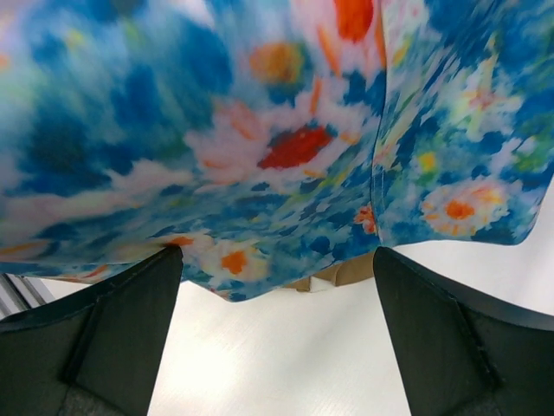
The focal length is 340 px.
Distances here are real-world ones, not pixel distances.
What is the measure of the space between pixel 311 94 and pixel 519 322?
0.07m

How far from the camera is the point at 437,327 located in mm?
91

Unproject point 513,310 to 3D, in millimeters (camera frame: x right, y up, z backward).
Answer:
(56, -24, -80)

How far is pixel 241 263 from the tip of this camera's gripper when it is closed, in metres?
0.03

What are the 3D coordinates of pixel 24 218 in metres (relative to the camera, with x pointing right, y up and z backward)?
(-0.054, -0.001, -0.070)

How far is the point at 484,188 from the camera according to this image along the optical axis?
5.61 inches

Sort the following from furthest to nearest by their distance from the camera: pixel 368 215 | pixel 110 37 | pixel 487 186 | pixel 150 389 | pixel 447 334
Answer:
pixel 368 215 > pixel 487 186 > pixel 150 389 > pixel 447 334 > pixel 110 37

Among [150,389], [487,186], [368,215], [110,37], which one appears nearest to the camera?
[110,37]

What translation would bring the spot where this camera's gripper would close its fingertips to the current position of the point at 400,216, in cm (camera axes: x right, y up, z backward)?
(5.8, 1.7, -1.1)

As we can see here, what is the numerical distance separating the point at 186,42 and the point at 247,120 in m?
0.02

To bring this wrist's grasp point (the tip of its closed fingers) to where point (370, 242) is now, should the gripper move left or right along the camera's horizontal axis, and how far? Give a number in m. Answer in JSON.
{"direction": "right", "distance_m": 0.047}

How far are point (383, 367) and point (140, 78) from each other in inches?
17.64

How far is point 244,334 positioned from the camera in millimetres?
448

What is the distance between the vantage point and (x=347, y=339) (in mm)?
438

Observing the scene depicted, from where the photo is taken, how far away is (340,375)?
0.42 metres

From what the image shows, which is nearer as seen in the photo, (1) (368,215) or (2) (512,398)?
(2) (512,398)

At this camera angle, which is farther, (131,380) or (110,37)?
(131,380)

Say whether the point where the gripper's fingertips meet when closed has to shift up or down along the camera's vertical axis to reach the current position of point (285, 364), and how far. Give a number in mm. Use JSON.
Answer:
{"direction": "down", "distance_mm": 174}

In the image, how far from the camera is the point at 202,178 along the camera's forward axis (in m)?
0.09

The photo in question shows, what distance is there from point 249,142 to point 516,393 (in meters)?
0.08

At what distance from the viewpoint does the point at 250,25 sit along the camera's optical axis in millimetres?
63

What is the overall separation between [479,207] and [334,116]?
9.3cm

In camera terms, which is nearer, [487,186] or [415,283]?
[415,283]

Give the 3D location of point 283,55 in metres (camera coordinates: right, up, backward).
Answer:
(0.001, 0.032, -0.069)

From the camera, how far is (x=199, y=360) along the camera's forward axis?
43.5 centimetres

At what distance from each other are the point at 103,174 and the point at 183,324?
0.43 m

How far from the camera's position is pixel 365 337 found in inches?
17.25
